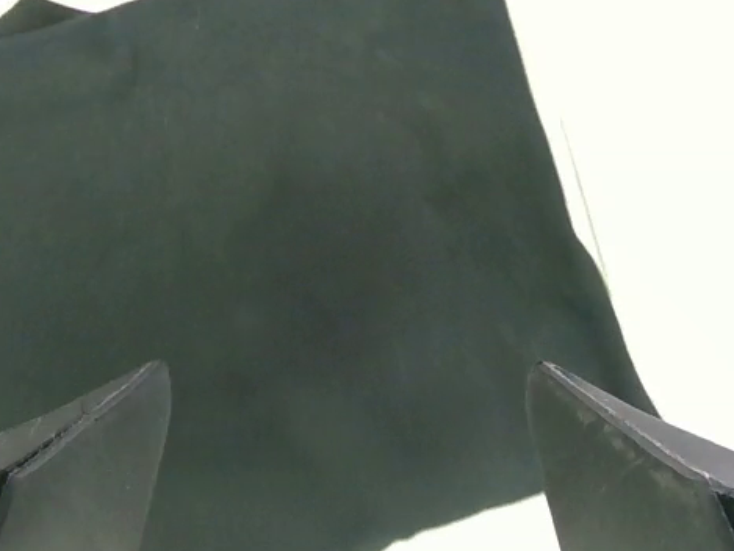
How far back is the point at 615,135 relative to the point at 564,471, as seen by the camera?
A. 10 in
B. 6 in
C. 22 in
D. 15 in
B
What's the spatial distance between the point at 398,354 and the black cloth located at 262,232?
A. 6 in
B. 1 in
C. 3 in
C
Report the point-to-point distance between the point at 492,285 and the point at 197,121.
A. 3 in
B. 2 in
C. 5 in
C
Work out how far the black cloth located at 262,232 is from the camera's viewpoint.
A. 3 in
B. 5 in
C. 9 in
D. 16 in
C
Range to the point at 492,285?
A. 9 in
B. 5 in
A
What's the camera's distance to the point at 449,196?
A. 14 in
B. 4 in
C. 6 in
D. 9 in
D
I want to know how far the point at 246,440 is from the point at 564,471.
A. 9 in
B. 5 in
B
